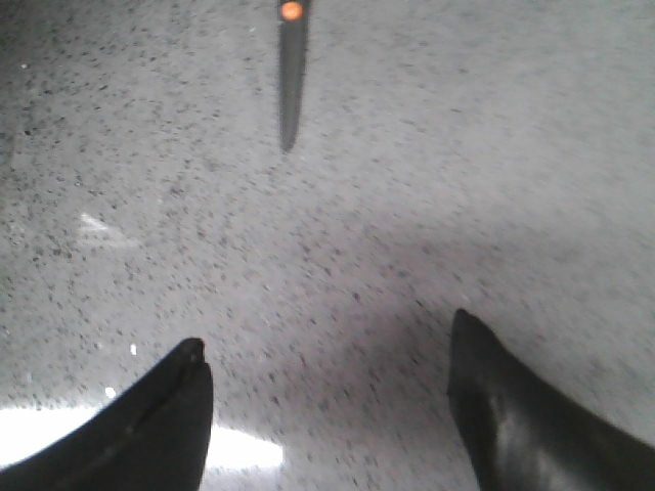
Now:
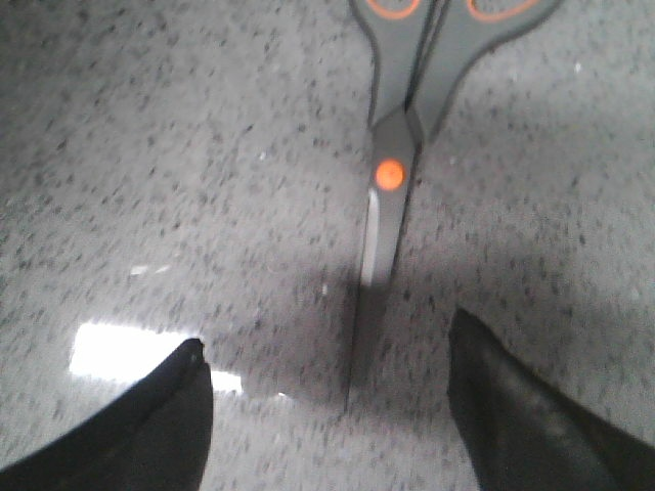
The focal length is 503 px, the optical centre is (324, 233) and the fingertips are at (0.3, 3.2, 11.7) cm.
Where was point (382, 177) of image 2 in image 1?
[285, 10]
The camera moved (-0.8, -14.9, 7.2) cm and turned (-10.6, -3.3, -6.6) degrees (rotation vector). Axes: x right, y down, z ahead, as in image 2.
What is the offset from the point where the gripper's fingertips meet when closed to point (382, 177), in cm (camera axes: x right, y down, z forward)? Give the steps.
In image 1: (285, 10)
Lens distortion: small
With the camera's turn undone = (285, 10) rotated by (10.6, 3.3, 6.6) degrees = (346, -114)
Parallax in y = -114 - 177 = -291 px
Pixels from centre = -114 - 233 = -347 px
Depth = (focal length * move down - pixels from centre * move ahead) / parallax = (503 * (-14.9) - (-347) * 7.2) / (-291) = (-7494.7 - (-2498.4)) / (-291) = -4996.3 / (-291) = 17.2 cm
Right of the camera = (x - centre x) * depth / focal length = (382 - 324) * 17.2 / 503 = 2.0 cm
Down from the camera = (y - centre y) * depth / focal length = (177 - 233) * 17.2 / 503 = -1.9 cm
Offset = (right, down, depth) - fingertips = (2.0, -1.9, 17.2) - (0.3, 3.2, 11.7) = (1.7, -5.1, 5.5) cm
Would closing now pinch that exact spot? no
